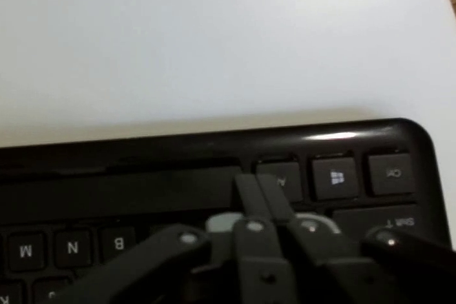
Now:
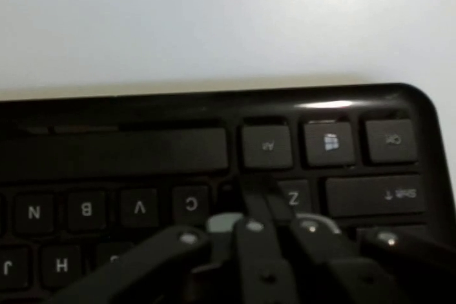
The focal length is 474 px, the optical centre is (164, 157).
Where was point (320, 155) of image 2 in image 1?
[327, 190]
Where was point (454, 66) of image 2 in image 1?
[450, 97]
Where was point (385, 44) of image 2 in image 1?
[386, 78]
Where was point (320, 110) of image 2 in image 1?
[324, 144]
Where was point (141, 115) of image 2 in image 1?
[165, 155]
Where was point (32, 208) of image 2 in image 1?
[71, 244]
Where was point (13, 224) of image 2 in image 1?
[54, 259]
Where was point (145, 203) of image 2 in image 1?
hidden
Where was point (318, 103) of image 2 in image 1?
[323, 137]
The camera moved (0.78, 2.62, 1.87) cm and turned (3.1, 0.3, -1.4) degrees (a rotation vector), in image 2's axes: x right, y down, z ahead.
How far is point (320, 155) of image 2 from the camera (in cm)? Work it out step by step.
Same point in image 1: (327, 190)
Lens distortion: small
With the camera's turn undone = (327, 190) rotated by (-3.1, -0.3, 1.4) degrees = (324, 220)
Shift in y = 220 - 155 = 65 px
Pixels from centre = 220 - 157 = 63 px
Depth = (focal length * move down - pixels from centre * move ahead) / shift = (474 * 2.62 - 63 * 1.87) / 65 = (1241.88 - 117.81) / 65 = 1124.07 / 65 = 17.3 cm
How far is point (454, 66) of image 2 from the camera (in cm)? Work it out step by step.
Same point in image 1: (450, 97)
Lens distortion: small
With the camera's turn undone = (450, 97) rotated by (-3.1, -0.3, 1.4) degrees = (446, 130)
Shift in y = 130 - 66 = 64 px
Pixels from centre = 130 - 157 = -27 px
Depth = (focal length * move down - pixels from centre * move ahead) / shift = (474 * 2.62 - (-27) * 1.87) / 64 = (1241.88 - (-50.49)) / 64 = 1292.37 / 64 = 20.2 cm
